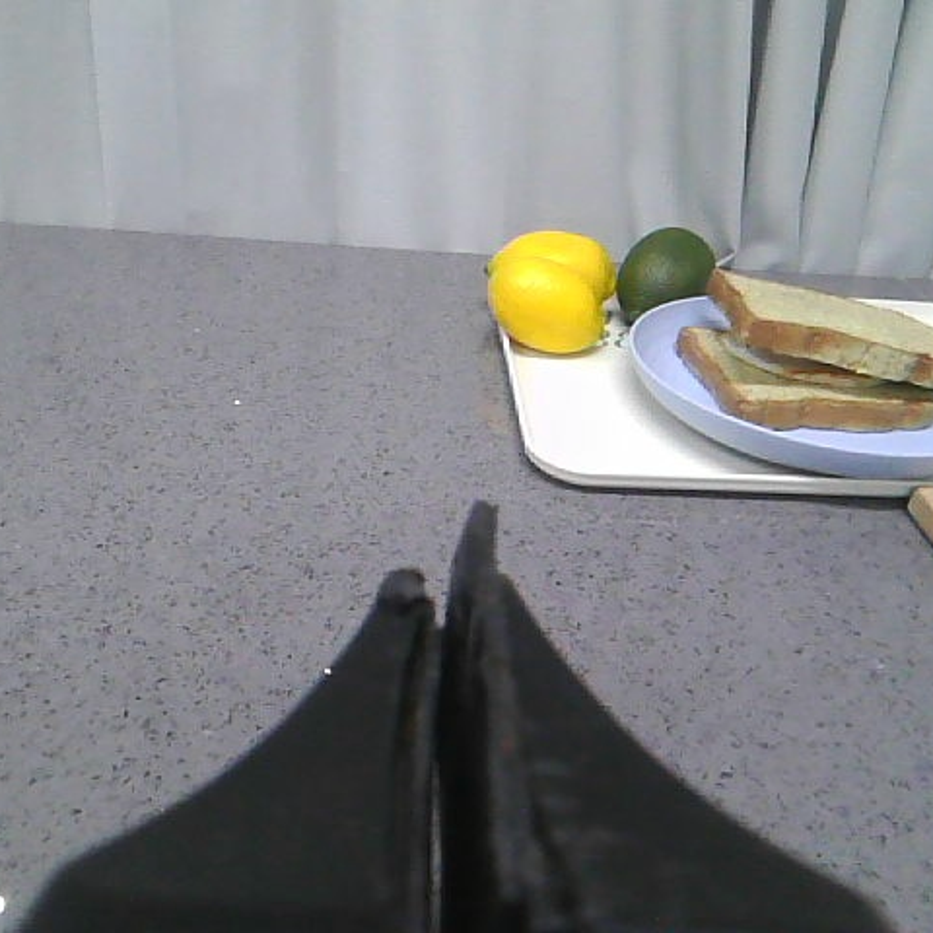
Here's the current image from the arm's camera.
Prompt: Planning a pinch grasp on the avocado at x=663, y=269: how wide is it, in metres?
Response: Roughly 0.072 metres.

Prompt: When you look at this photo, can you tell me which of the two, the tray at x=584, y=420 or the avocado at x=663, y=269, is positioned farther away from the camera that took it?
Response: The avocado is deeper.

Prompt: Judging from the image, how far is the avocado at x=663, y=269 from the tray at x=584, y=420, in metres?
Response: roughly 0.156 metres

